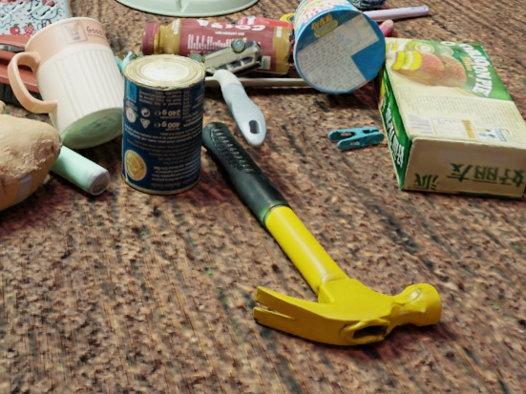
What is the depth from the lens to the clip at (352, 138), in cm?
89.0
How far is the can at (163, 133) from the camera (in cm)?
80.6
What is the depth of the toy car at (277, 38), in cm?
108.9
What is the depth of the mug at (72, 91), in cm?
85.5
